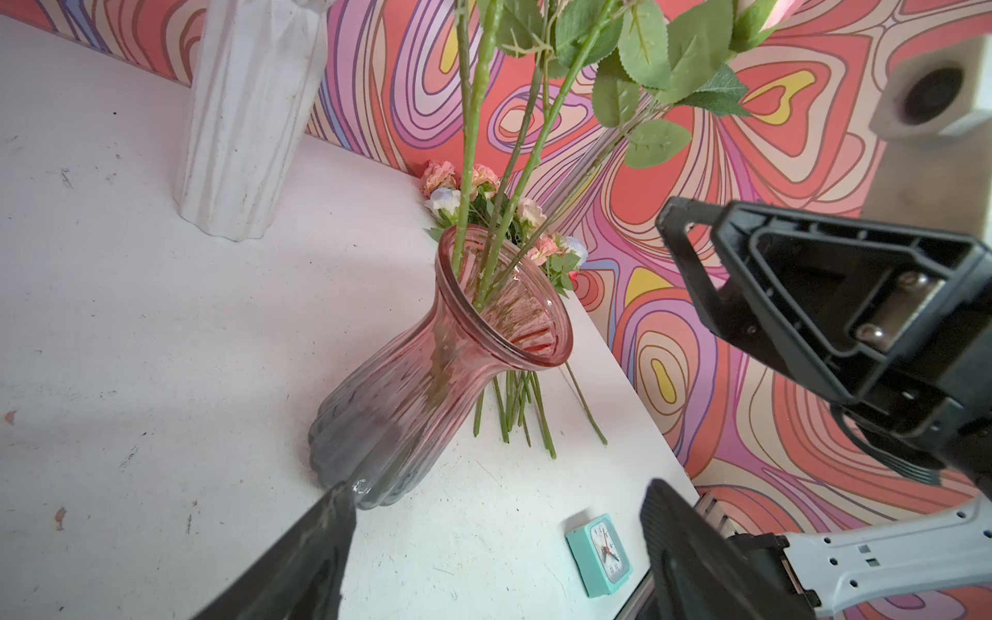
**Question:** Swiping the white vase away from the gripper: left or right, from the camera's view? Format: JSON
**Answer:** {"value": "left"}

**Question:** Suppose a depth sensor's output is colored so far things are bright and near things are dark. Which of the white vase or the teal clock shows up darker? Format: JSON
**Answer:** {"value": "the white vase"}

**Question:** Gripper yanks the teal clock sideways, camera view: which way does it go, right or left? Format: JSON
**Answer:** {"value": "left"}

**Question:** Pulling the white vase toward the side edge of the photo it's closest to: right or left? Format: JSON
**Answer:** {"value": "left"}

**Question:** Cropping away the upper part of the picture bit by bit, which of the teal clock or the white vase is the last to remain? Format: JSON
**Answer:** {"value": "the teal clock"}

